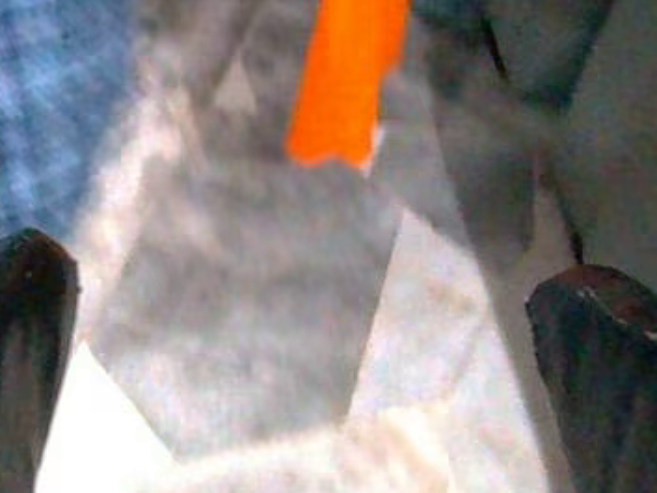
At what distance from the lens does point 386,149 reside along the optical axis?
1091mm

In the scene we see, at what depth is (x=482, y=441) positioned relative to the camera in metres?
0.865

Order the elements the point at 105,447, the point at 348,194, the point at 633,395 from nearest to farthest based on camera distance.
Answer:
the point at 633,395, the point at 105,447, the point at 348,194

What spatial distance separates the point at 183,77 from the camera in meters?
1.099

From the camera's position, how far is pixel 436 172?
3.558 feet

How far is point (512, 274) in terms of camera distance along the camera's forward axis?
1005mm

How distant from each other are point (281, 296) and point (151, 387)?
19.3 cm

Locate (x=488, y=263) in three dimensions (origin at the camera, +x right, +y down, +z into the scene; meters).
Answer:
(0.203, 0.022, 1.007)

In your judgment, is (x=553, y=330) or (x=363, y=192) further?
(x=363, y=192)

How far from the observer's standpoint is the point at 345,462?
81.6cm

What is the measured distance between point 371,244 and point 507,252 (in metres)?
0.183

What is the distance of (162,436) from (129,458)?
0.042 m

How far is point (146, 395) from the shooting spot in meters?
0.808

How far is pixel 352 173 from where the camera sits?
3.428 feet

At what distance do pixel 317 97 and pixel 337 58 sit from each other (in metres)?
0.042

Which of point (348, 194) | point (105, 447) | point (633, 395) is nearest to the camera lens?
point (633, 395)

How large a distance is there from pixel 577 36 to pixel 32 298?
3.318 feet

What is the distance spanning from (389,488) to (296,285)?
0.260m

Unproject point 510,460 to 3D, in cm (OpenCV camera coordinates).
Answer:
(19.9, 23.7, 86.0)

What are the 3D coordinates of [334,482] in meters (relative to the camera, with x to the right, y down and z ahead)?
(0.004, 0.249, 0.800)

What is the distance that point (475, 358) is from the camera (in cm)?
92.4

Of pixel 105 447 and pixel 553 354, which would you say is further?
pixel 105 447

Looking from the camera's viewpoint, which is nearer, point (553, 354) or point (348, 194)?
point (553, 354)
